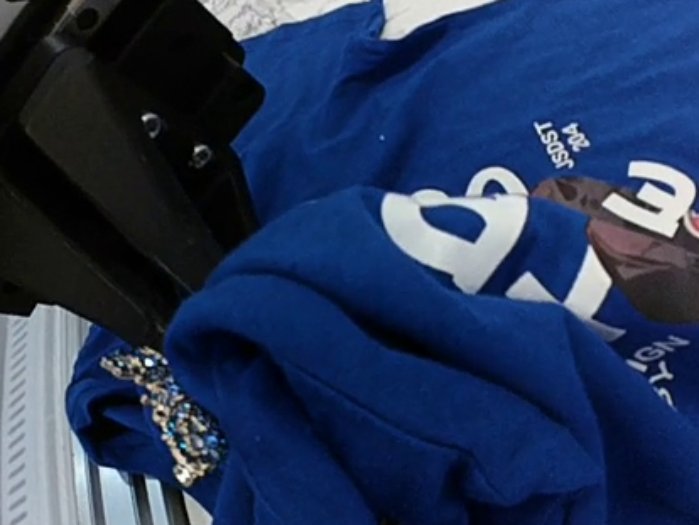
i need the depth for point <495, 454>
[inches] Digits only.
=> 3.3
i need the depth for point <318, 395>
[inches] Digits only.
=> 3.3
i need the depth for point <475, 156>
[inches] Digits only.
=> 9.8
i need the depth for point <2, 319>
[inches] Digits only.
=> 15.6
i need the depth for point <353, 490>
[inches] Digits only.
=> 3.2
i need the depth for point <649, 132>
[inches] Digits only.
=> 8.3
